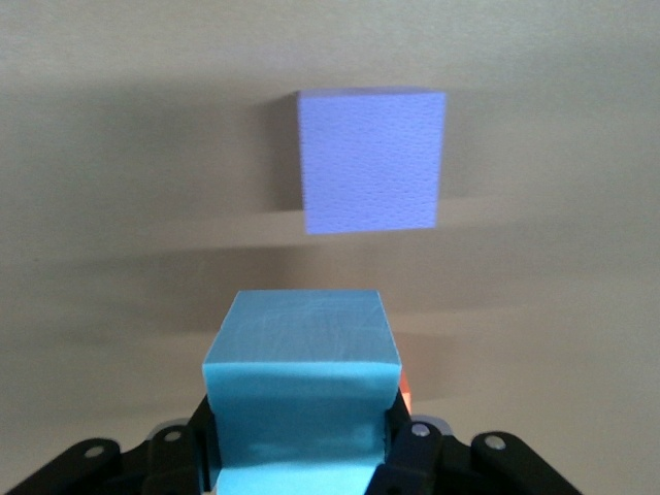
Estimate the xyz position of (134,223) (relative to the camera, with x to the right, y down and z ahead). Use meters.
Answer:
(-0.121, -0.016, 0.244)

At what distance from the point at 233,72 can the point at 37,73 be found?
10.1 cm

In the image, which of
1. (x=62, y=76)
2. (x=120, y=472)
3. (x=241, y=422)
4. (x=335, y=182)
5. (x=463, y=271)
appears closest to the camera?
(x=120, y=472)

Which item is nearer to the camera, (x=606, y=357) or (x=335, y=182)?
(x=335, y=182)

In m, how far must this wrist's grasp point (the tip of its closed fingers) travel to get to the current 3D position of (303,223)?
0.11

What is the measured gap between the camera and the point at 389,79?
0.22 m

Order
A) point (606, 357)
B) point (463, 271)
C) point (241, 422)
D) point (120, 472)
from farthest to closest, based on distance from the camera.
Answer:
point (606, 357) → point (463, 271) → point (241, 422) → point (120, 472)

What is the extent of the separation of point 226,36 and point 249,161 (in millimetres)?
65

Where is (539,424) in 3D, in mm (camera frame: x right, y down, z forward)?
(178, 151, 340)

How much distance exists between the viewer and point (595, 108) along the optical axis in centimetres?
22.8

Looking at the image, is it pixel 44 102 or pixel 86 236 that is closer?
pixel 44 102

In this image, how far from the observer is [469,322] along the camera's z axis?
29.0 centimetres

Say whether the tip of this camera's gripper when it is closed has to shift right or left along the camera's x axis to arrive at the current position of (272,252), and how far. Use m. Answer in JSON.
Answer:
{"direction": "left", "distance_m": 0.028}

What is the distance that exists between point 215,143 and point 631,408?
1.291 ft

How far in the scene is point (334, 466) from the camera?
0.436ft

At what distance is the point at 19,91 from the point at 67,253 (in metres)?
0.10

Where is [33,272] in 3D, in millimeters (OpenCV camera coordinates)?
(-192, 15, 254)

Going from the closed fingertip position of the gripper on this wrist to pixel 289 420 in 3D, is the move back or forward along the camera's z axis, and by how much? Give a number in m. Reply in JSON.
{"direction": "back", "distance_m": 0.038}

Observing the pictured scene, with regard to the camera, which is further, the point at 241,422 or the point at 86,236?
the point at 86,236

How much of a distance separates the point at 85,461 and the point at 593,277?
306mm

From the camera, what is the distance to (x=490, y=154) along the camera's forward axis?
0.24 m

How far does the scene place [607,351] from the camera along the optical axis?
0.31 metres

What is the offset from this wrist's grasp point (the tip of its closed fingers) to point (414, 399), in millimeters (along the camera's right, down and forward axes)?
(76, 62, 157)

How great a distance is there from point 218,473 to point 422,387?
21.5cm

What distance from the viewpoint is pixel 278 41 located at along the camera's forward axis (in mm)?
205

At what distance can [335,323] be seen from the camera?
0.465 feet

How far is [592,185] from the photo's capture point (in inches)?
9.79
